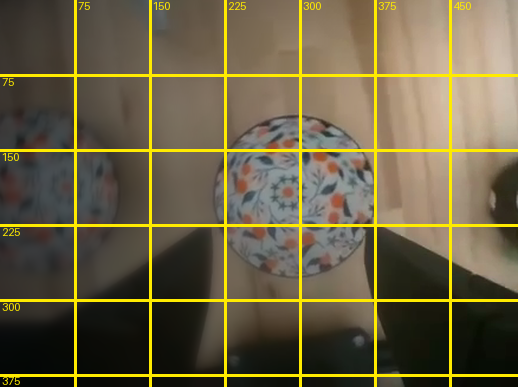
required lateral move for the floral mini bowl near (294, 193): right
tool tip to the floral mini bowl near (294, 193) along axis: 206 mm
